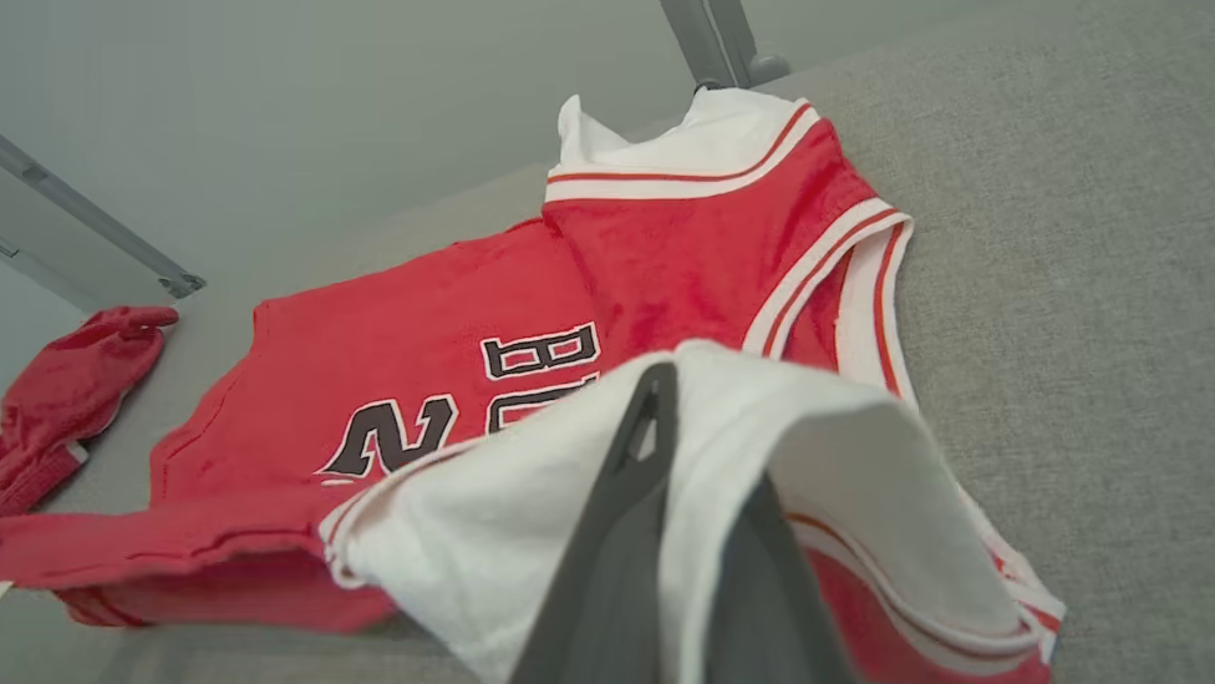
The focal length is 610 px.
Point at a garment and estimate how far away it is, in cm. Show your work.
Position in the image: (87, 368)
Opposite edges: (20, 375), (100, 432)
Size in the image = √((100 - 20)² + (432 - 375)²) = 98 px
Physical size ≈ 6.8 cm
Distance = focal length · physical size / size in the image = 610 · 6.8 / 98 = 42.3 cm
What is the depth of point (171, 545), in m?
0.21
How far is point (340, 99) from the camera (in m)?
0.74
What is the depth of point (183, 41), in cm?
70.3
